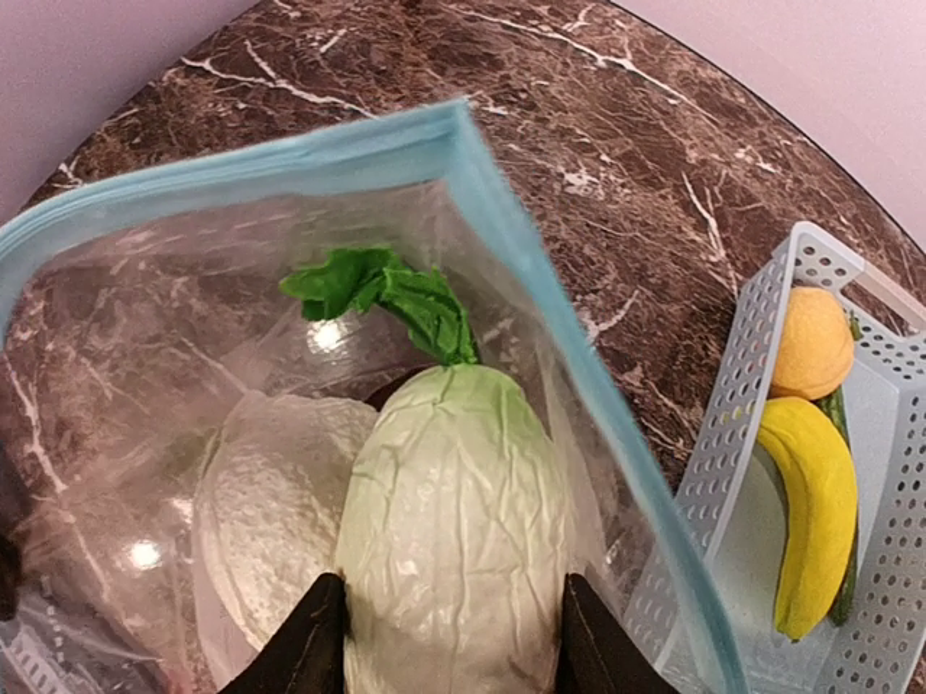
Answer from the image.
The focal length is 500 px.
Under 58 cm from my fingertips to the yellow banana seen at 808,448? yes
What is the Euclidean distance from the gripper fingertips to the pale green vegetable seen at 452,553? Looks like 2.3 cm.
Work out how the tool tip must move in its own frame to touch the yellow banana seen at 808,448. Go 21.0 cm to the right, 6.8 cm down and 12.6 cm forward.
